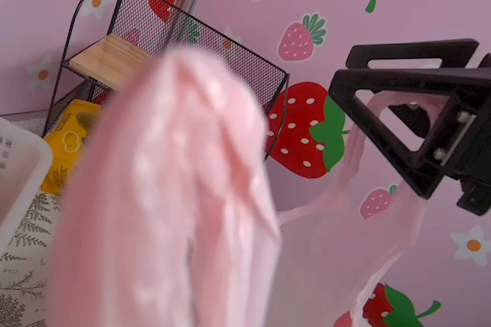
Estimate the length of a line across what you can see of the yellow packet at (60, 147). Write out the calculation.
Real size ≈ 13.7 cm
Edges: (42, 190), (82, 100)
Size in the image = √((82 - 42)² + (190 - 100)²) = 98 px
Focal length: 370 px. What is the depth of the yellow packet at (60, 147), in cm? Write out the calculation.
Distance = focal length × real size / size in the image = 370 × 13.7 / 98 = 51.7 cm
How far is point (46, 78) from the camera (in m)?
0.651
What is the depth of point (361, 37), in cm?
61.8
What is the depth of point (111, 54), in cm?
54.8
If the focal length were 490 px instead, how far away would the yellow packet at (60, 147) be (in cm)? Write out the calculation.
Distance = focal length × real size / size in the image = 490 × 13.7 / 98 = 68.5 cm
